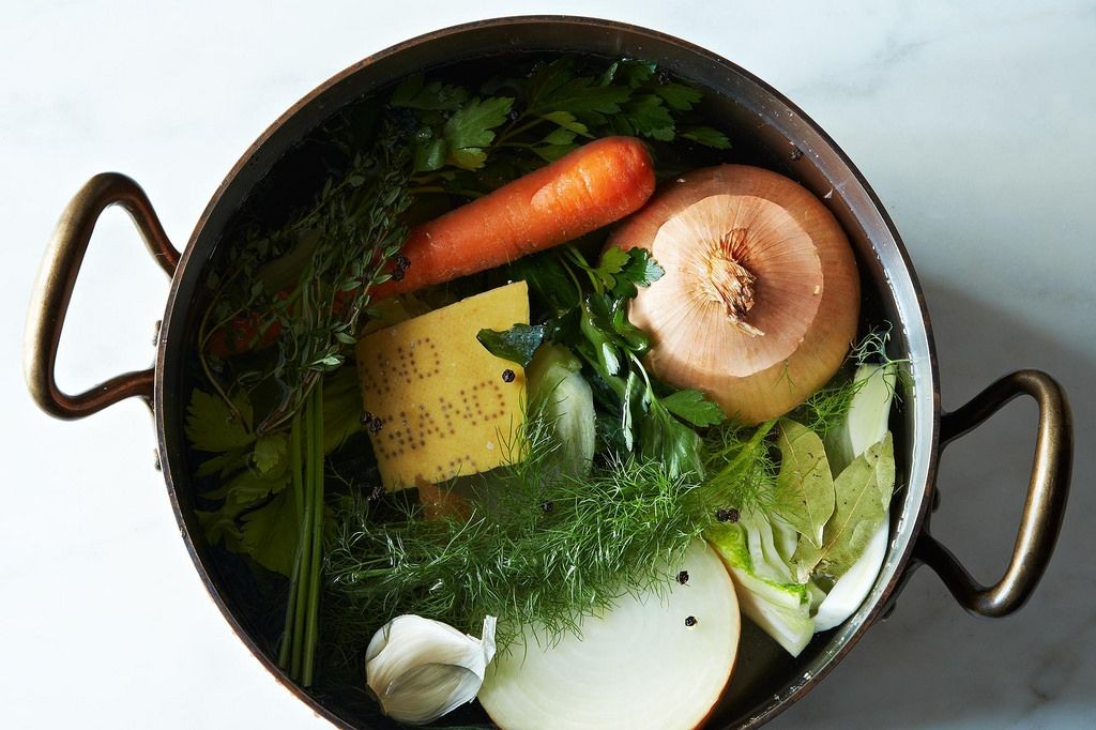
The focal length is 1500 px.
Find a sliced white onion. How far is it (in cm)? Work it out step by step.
Position in the image: (626, 659)
Edges: (490, 715), (737, 617)
Size in the image = √((737 − 490)² + (715 − 617)²) = 266 px
Physical size ≈ 9.1 cm
Distance from the camera = focal length × physical size / size in the image = 1500 × 9.1 / 266 = 51.3 cm
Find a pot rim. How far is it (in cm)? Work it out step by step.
Position in the image: (700, 52)
Edges: (185, 249), (937, 453)
Size in the image = √((937 − 185)² + (453 − 249)²) = 779 px
Physical size ≈ 24.9 cm
Distance from the camera = focal length × physical size / size in the image = 1500 × 24.9 / 779 = 47.9 cm
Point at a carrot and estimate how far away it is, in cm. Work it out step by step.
Position in the image: (506, 223)
Edges: (211, 351), (651, 164)
Size in the image = √((651 − 211)² + (351 − 164)²) = 478 px
Physical size ≈ 17.0 cm
Distance from the camera = focal length × physical size / size in the image = 1500 × 17.0 / 478 = 53.3 cm
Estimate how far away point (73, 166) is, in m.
0.564
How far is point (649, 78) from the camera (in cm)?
51.6
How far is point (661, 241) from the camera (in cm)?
51.3
